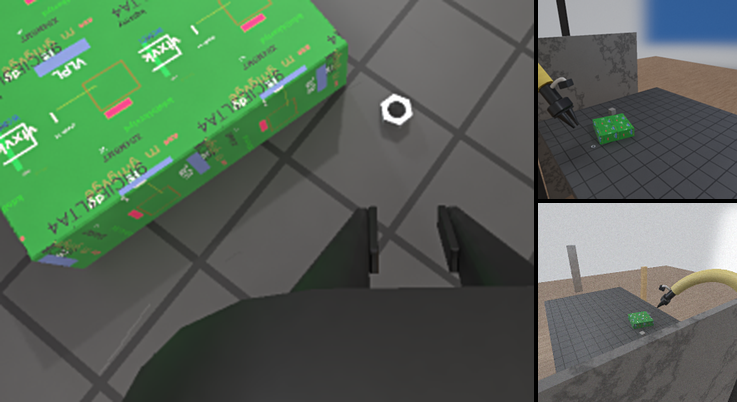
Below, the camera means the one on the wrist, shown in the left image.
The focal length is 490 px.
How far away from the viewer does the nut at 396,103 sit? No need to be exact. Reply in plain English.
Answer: That's 21 cm.
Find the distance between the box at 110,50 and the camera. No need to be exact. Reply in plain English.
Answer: Looks like 20 cm.
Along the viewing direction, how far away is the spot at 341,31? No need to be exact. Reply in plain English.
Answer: It's about 23 cm away.
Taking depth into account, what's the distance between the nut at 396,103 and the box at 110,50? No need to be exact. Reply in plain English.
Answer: Somewhere around 12 cm.
